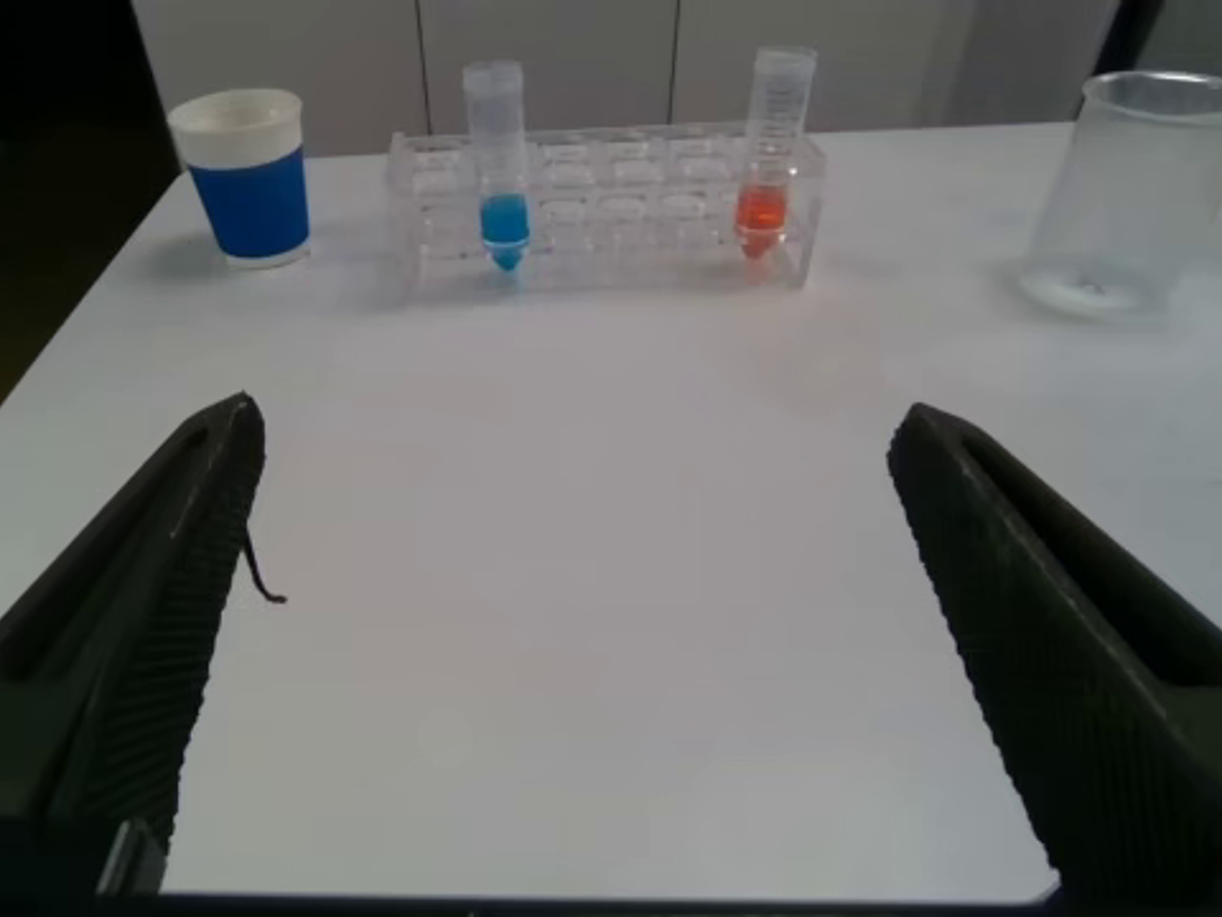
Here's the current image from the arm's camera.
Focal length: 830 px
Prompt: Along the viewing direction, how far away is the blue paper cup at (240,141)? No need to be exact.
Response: 18 inches or so.

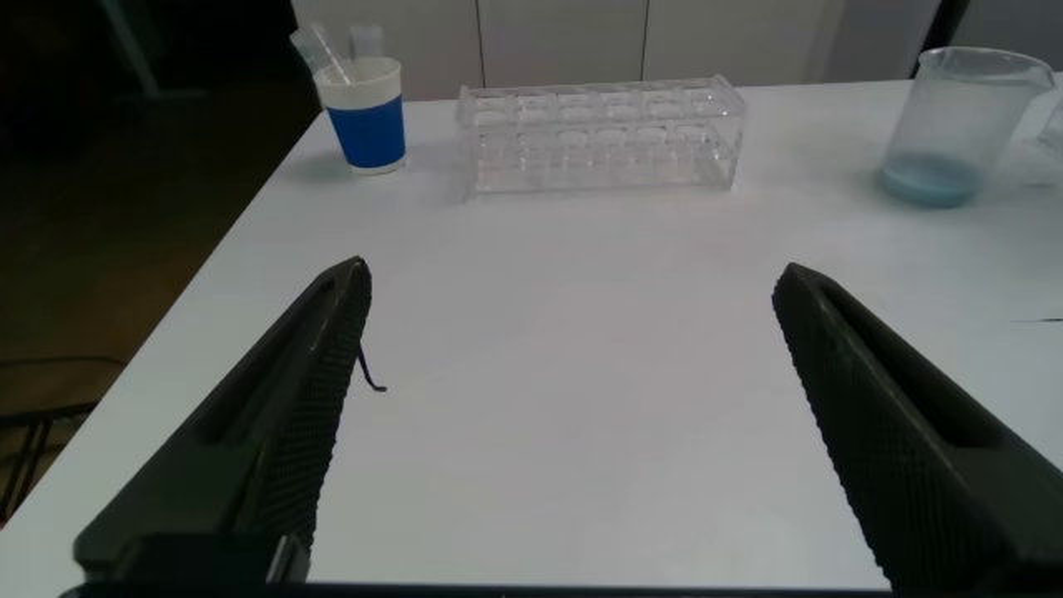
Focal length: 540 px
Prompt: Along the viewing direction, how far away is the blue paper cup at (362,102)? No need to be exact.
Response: 19 inches or so.

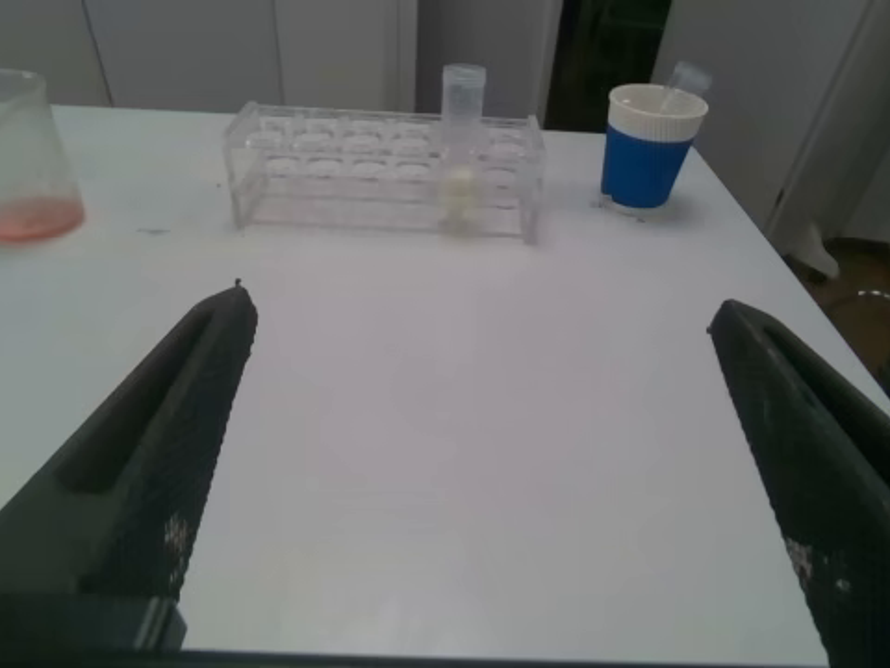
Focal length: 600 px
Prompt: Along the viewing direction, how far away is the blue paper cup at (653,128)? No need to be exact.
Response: 18 inches or so.

